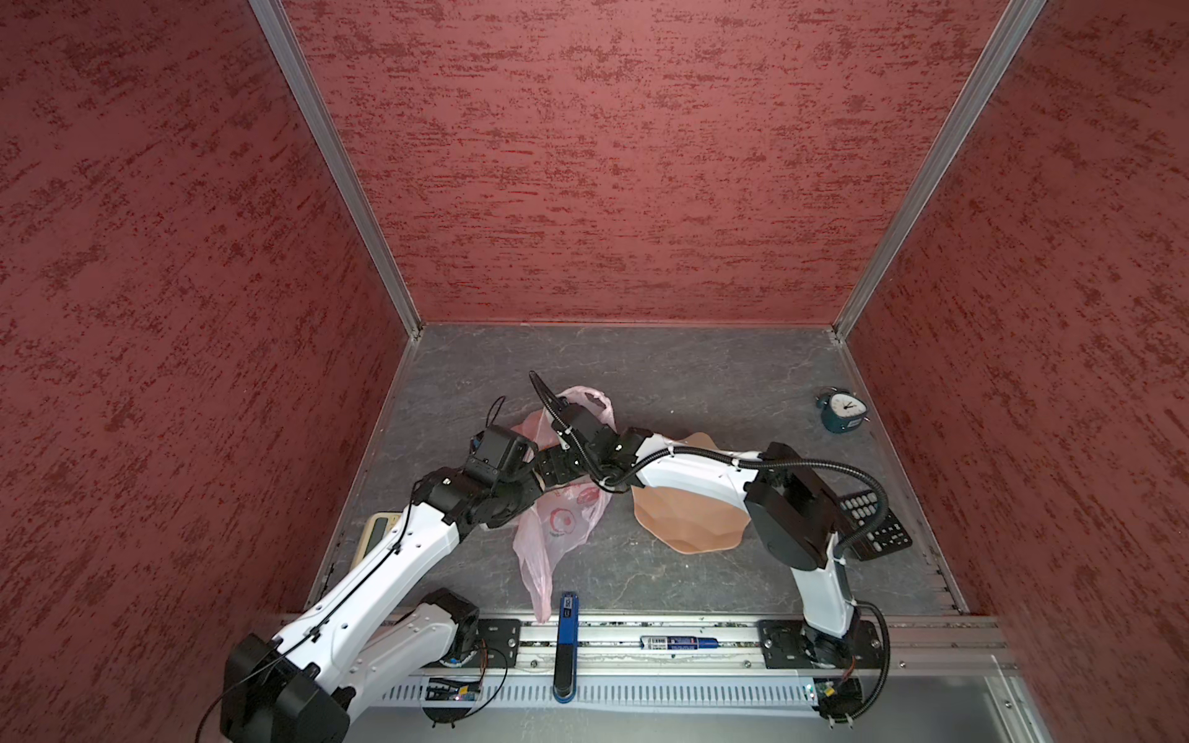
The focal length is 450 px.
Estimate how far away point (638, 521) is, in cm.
82.7
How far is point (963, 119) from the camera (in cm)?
84.0
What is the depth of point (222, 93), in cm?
65.2
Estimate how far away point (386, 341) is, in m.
1.140
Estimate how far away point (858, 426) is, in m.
1.020
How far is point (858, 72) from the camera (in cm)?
79.3
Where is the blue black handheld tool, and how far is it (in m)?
(564, 689), 0.671 m
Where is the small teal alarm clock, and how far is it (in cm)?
(843, 411), 101.8 cm
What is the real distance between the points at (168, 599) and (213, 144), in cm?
61.8
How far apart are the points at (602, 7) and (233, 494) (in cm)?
94.5
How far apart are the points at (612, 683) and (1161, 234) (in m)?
0.968
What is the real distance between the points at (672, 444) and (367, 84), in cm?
83.3
